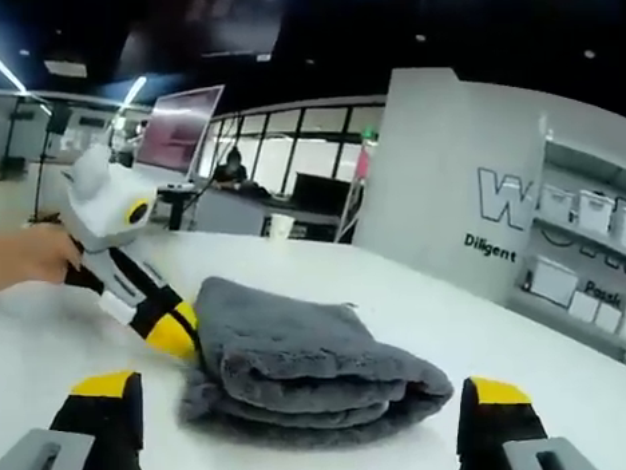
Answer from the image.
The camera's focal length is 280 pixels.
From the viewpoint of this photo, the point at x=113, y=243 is 204 millimeters away.
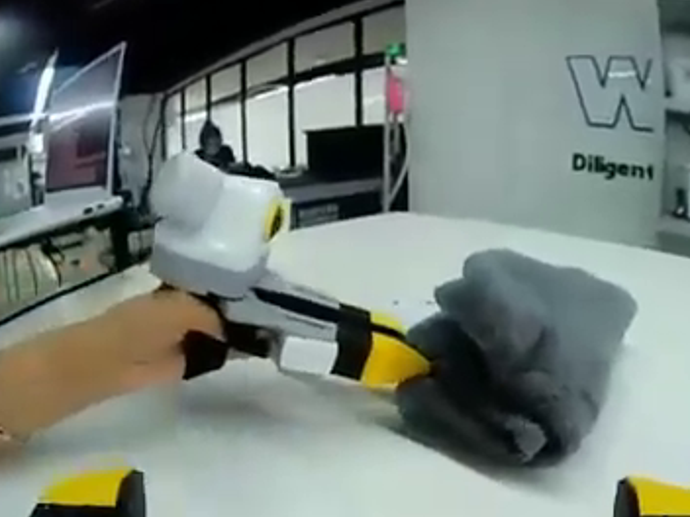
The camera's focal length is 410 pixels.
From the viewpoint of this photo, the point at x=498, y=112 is 2419 millimeters away.
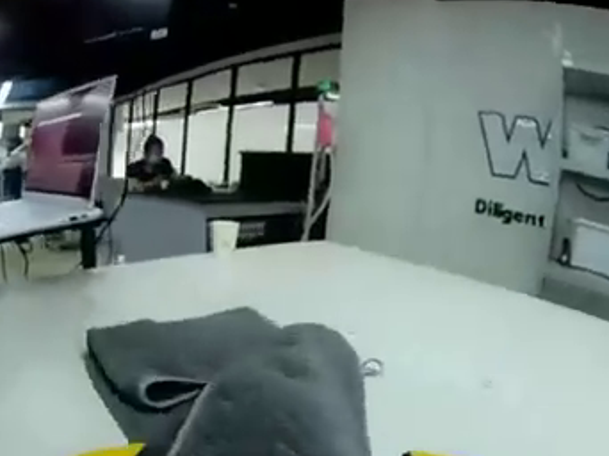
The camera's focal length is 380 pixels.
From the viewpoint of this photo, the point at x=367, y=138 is 2820 millimeters away.
